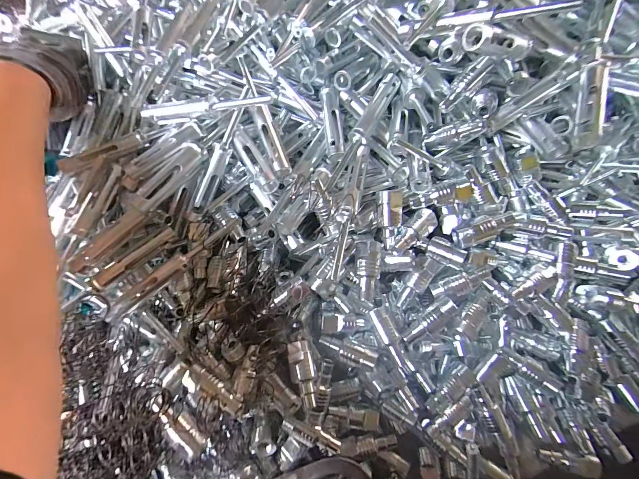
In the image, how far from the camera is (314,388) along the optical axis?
0.261 metres

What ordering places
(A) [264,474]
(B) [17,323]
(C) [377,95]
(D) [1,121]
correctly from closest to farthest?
(B) [17,323]
(D) [1,121]
(A) [264,474]
(C) [377,95]

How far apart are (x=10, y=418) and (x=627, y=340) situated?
452mm

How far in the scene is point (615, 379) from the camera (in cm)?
30.9

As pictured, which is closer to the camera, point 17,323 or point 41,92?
point 17,323

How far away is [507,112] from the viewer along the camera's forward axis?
278mm

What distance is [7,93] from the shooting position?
0.752ft

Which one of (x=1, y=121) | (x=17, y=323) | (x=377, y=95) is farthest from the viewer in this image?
(x=377, y=95)

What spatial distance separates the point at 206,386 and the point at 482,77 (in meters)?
0.342

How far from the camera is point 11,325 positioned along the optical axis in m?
0.154

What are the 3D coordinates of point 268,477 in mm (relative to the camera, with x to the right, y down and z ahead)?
(-44, 201, 262)

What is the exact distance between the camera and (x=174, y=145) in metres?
0.277

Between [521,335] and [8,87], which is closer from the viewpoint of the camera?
[8,87]

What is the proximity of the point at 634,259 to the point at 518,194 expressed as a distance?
111mm

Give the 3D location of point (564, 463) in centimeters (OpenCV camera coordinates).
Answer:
(22.2, 20.3, 28.1)

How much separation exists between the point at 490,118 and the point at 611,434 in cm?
31.3

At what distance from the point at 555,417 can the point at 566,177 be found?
238mm

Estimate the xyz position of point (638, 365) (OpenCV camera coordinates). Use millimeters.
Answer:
(311, 123, 302)

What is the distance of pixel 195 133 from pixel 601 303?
40.7 cm

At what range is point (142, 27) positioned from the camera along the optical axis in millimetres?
324

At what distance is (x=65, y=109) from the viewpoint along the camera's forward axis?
0.306 metres

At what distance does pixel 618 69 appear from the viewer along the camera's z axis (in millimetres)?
281
